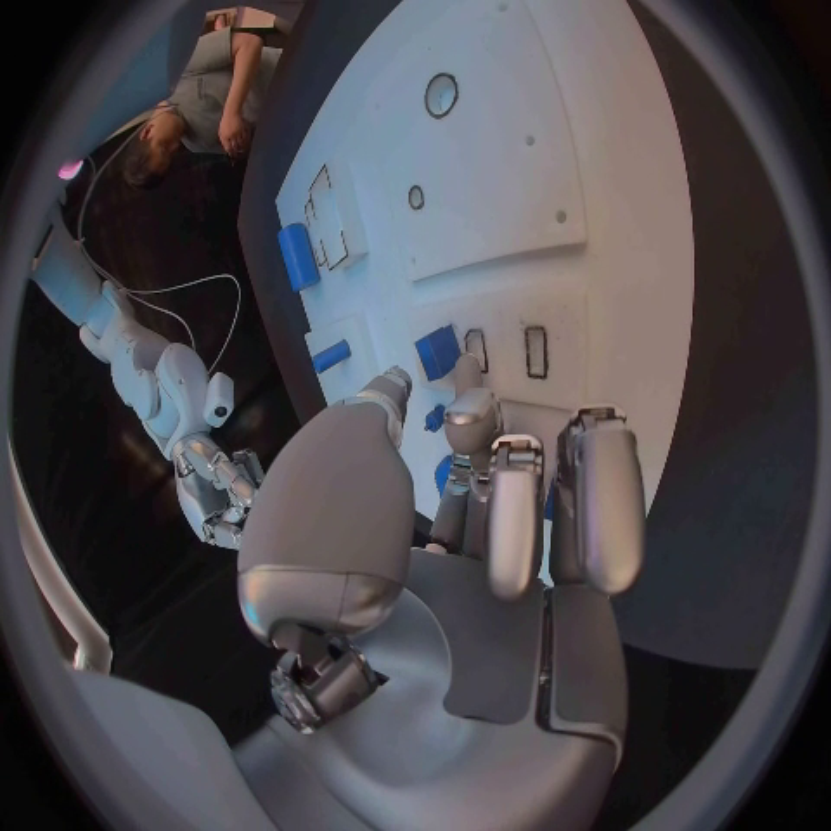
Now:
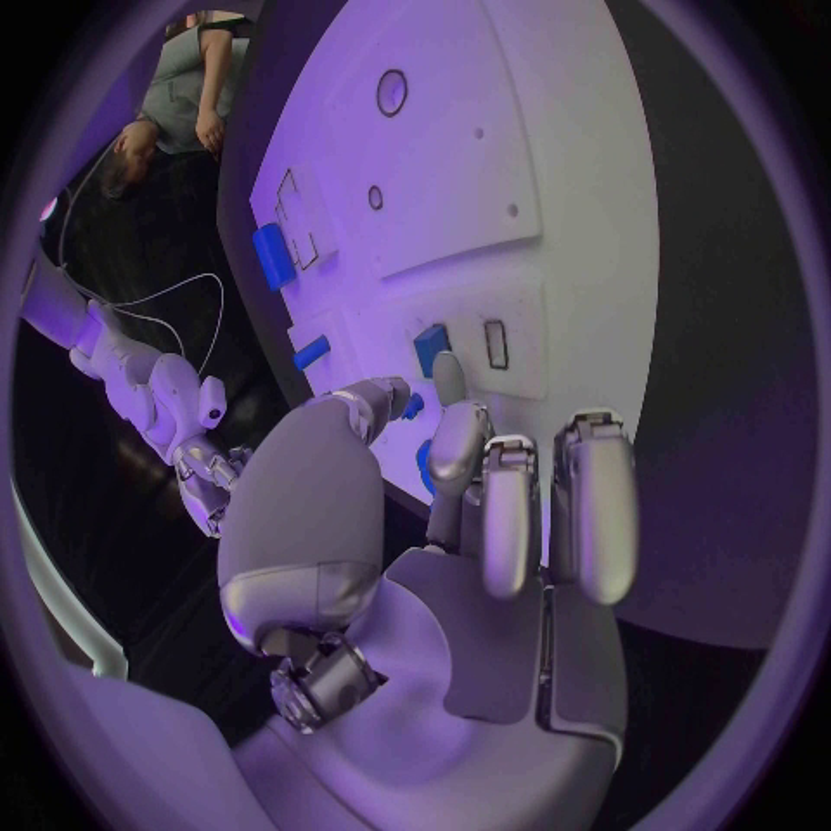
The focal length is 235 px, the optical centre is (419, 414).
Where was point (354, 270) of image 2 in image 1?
[384, 273]
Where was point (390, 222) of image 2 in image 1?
[430, 223]
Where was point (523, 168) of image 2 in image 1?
[571, 177]
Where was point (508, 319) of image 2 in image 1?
[550, 326]
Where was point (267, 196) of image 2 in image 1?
[295, 195]
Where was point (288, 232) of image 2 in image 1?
[315, 232]
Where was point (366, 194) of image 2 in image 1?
[406, 194]
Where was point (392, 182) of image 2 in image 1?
[434, 183]
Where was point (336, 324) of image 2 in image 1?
[359, 329]
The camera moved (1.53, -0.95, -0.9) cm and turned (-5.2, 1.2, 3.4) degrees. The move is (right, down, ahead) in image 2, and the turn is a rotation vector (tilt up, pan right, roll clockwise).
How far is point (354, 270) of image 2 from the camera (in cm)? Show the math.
Same point in image 1: (384, 273)
Lens distortion: too large to triangulate
Estimated depth ≈ 16.8 cm
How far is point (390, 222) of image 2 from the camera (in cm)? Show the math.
Same point in image 1: (430, 223)
Lens distortion: too large to triangulate
Estimated depth ≈ 11.9 cm
